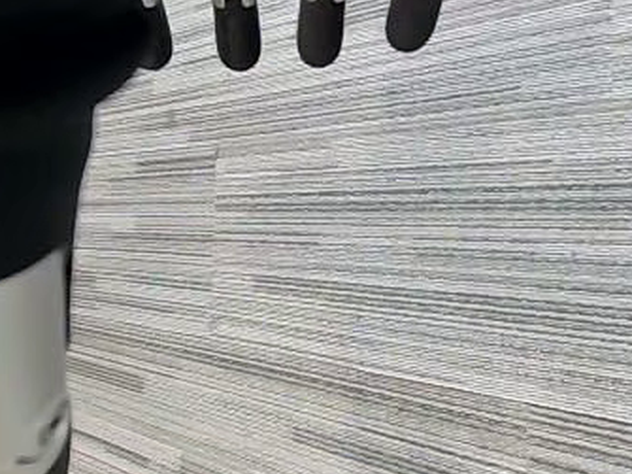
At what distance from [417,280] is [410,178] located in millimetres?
109

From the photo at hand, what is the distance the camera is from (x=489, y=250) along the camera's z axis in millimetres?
635

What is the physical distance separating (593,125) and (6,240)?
60.4 cm

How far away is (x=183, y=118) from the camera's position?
856 mm

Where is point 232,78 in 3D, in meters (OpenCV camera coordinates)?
(-0.114, -0.220, 0.804)

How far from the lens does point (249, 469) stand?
78.8cm

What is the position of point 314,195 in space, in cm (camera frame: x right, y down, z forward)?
(-0.3, -5.1, 73.7)

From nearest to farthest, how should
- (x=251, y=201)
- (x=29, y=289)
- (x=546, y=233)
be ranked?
(x=29, y=289) < (x=546, y=233) < (x=251, y=201)

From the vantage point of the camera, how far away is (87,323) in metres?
0.971

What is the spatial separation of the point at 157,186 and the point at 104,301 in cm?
22.1

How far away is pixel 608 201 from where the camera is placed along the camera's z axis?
583 mm

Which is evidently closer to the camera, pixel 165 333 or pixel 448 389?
pixel 448 389

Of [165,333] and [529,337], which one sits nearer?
[529,337]

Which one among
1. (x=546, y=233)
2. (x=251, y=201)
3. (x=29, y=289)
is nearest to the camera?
(x=29, y=289)

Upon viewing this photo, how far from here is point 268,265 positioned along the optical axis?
77.3 centimetres

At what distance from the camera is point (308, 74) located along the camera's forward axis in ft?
2.428

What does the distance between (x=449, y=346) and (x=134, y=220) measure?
0.506m

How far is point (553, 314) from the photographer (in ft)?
1.992

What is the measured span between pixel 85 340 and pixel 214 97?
0.474m

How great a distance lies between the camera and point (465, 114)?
0.643 metres

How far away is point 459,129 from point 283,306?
11.69 inches

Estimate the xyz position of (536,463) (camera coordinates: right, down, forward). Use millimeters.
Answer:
(194, 203, 614)
